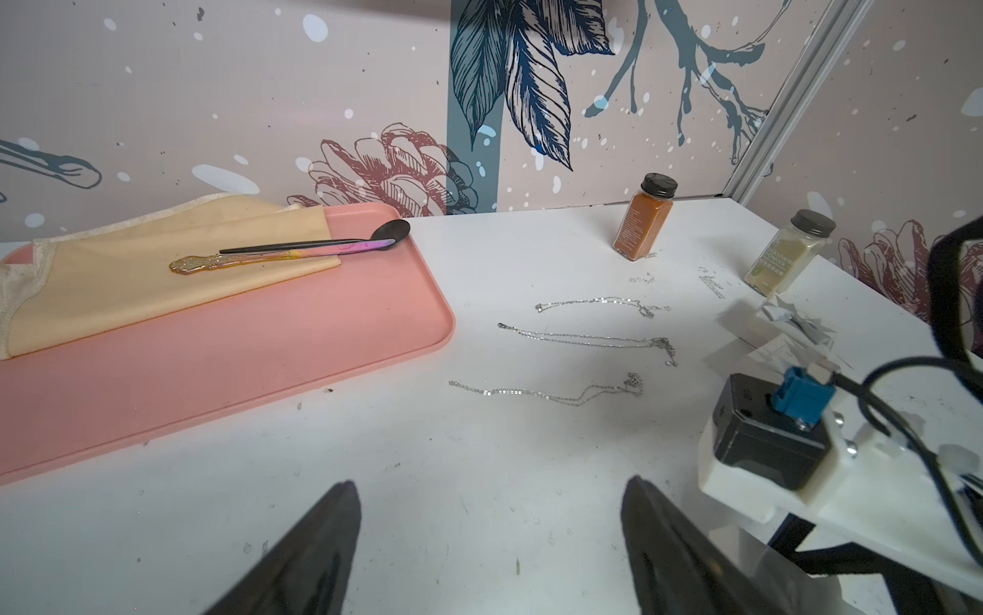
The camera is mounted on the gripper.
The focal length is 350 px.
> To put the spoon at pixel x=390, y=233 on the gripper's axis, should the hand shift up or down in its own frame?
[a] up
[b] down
b
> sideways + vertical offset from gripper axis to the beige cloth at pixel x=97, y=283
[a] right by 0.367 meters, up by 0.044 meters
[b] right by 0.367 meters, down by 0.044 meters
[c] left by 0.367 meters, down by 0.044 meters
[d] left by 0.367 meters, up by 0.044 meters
c
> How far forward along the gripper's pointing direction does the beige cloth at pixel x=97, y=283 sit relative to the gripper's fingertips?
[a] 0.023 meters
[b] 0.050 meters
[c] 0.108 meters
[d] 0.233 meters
d
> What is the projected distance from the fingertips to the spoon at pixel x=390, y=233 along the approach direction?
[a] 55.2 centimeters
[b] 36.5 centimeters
b
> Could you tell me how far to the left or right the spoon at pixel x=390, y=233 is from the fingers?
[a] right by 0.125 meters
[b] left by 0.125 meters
b
